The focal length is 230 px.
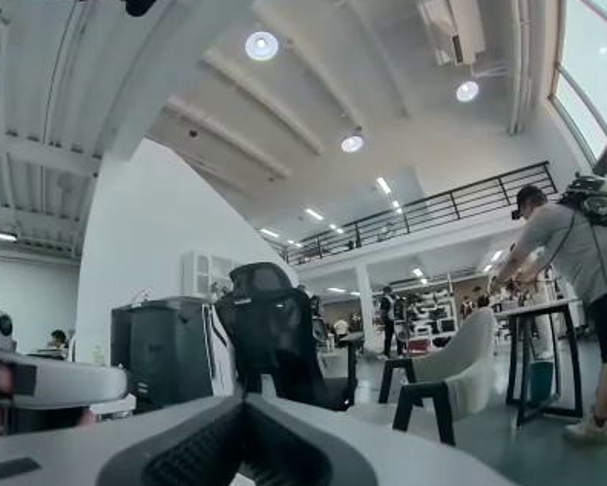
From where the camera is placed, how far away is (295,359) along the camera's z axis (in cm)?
89.9

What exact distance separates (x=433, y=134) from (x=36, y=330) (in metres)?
9.000

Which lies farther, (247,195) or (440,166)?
(247,195)

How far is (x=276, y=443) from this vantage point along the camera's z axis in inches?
2.80

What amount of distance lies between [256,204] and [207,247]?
4963 mm

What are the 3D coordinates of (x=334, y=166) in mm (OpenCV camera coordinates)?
(916, -2163, 6671)

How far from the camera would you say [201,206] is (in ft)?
10.666

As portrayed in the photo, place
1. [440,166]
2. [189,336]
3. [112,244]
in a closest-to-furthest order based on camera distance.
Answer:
1. [189,336]
2. [112,244]
3. [440,166]

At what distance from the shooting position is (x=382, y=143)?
236.89 inches

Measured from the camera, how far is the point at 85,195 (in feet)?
7.112

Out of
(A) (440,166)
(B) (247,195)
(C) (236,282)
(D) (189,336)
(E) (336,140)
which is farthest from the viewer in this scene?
(B) (247,195)

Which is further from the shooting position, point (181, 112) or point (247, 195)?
point (247, 195)

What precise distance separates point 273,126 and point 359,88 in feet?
7.400

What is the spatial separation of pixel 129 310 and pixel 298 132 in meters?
5.901

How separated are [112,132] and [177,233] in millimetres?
1430

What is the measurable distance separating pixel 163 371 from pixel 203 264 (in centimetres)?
181.2

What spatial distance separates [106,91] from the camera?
1260 mm

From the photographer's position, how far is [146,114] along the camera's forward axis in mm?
1357

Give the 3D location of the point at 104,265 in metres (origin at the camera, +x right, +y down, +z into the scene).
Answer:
(-1.502, 0.125, 1.362)

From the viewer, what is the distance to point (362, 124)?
596.2 cm

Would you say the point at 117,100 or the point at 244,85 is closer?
the point at 117,100

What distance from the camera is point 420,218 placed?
559.1cm

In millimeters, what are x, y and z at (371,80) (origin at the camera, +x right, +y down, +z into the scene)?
(1629, -3619, 4861)
